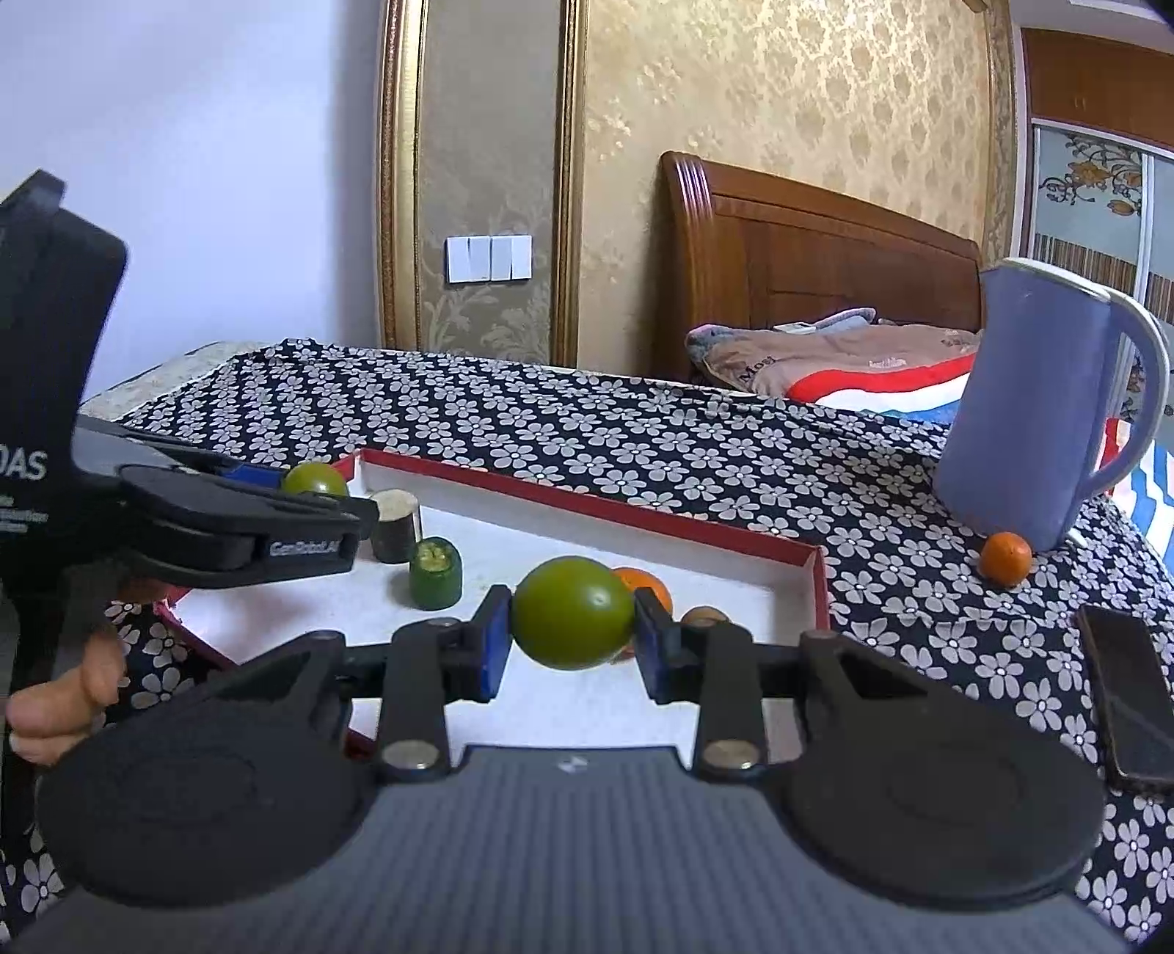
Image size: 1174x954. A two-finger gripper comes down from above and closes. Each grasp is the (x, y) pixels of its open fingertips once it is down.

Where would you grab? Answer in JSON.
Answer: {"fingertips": [[393, 592], [483, 582]]}

